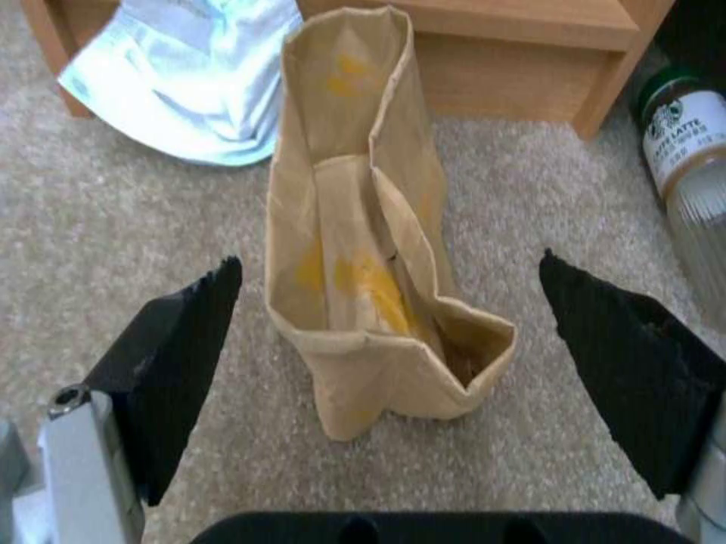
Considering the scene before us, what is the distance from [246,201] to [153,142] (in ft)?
0.196

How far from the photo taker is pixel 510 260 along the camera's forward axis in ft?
0.789

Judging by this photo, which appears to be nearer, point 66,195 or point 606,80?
point 66,195

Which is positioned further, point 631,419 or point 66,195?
point 66,195

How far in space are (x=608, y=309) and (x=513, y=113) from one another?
0.801 ft

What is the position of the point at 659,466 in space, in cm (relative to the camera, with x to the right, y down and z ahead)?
(6.4, 3.2, 8.0)

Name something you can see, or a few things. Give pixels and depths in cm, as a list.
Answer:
- brown paper bag [370, 249]: 21.3 cm

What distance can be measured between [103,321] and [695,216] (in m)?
0.368

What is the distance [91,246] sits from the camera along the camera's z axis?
0.207 m

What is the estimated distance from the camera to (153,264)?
207 millimetres

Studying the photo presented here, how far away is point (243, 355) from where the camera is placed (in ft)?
0.627

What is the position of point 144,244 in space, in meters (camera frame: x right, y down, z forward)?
(-0.127, -0.013, 0.212)

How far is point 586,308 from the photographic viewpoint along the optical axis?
100mm

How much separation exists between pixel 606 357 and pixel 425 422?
10.7 centimetres

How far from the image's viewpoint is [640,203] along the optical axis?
28.0 cm

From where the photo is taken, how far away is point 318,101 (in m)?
0.226

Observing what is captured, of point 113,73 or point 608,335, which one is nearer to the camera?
point 608,335

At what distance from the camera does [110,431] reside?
0.067 metres
